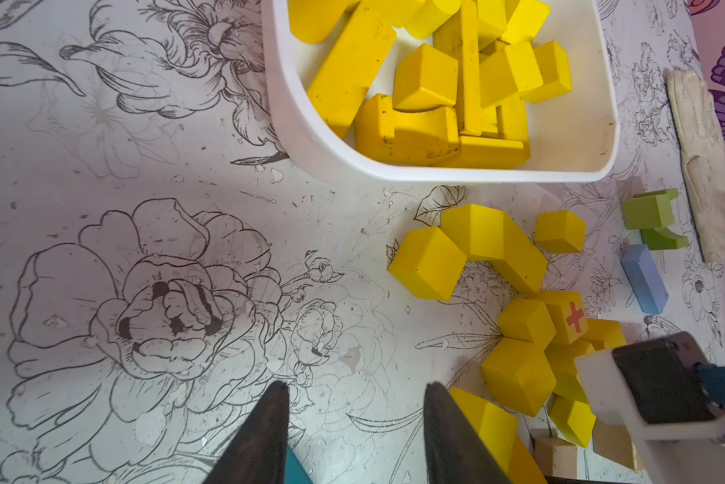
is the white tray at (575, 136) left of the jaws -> Nope
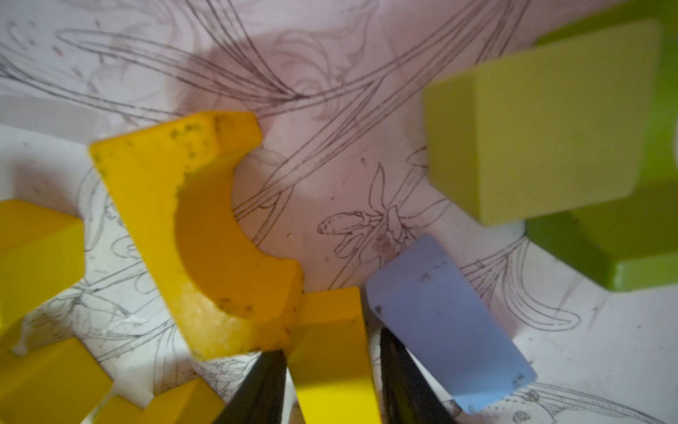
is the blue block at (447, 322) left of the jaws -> Nope
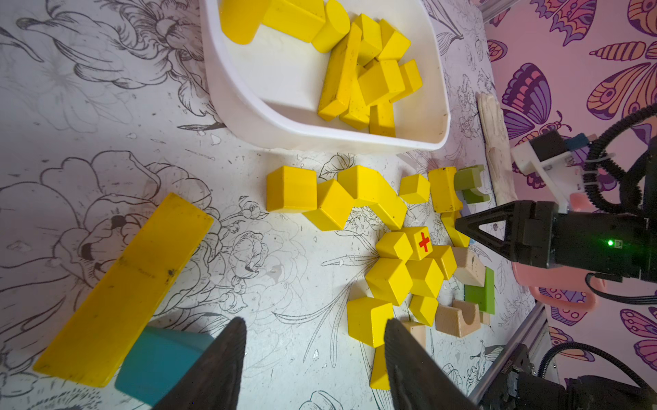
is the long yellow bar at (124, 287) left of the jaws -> Yep
